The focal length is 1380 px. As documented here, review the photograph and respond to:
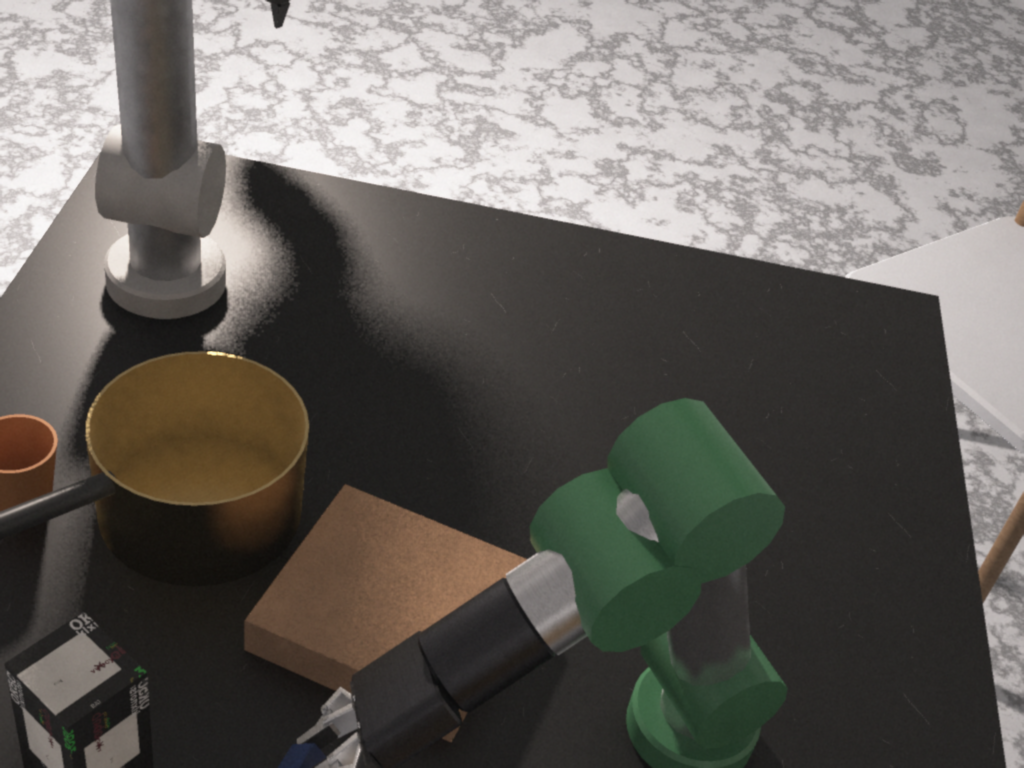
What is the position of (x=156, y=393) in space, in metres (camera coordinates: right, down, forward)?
(-0.348, 0.009, 1.346)

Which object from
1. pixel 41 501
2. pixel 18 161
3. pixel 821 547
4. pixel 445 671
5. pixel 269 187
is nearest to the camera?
pixel 445 671

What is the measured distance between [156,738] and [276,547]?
0.712ft

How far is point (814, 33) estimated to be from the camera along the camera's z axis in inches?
141.28

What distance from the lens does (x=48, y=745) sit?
983 millimetres

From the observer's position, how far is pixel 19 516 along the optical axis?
3.740ft

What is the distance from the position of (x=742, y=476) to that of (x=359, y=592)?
17.70 inches

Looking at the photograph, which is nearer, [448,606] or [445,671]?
[445,671]

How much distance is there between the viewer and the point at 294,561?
1253mm

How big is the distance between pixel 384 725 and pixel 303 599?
0.31m

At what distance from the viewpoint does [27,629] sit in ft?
3.98

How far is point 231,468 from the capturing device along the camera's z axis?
1.38 meters

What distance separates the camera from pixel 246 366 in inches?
52.76

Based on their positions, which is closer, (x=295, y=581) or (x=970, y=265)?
(x=295, y=581)

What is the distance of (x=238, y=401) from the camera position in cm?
137.3

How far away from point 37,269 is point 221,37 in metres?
1.74

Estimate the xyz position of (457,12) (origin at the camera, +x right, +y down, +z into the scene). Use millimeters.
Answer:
(-135, -919, 3408)
